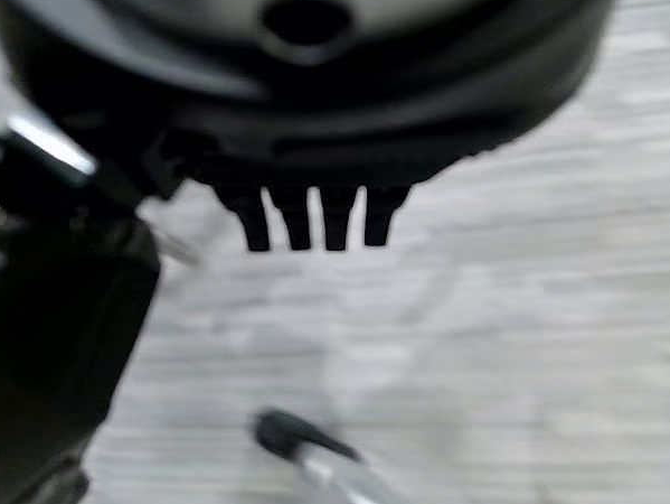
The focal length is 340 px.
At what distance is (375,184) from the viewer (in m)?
0.070

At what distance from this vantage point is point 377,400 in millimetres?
607

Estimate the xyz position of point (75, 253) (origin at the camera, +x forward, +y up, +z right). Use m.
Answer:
(0.098, -0.001, -0.077)

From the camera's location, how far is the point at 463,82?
0.257 ft

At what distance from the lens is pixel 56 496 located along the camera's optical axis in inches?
4.42

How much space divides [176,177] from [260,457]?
2.202ft

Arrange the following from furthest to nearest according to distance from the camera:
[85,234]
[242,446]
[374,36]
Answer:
1. [242,446]
2. [85,234]
3. [374,36]

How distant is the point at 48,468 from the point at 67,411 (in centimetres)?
2.2

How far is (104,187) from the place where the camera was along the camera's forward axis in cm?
9.6

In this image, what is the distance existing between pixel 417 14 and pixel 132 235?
0.344 ft

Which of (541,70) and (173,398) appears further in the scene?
(173,398)

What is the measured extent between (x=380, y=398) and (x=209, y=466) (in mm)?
346

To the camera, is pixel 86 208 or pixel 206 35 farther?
pixel 86 208

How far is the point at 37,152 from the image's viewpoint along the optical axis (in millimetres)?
87

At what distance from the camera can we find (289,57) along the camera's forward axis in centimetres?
4.9

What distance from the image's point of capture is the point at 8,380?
87 mm

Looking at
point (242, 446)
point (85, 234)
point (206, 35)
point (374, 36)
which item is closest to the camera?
point (206, 35)

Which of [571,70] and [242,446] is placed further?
[242,446]

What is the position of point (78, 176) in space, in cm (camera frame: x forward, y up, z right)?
(9.2, 2.1, -7.0)

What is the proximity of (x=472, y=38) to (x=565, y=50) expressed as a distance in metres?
0.032

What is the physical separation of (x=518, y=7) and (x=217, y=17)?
0.065 meters

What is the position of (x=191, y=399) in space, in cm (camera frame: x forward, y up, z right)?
(64.9, -29.0, -28.2)

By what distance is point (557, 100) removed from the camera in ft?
0.323
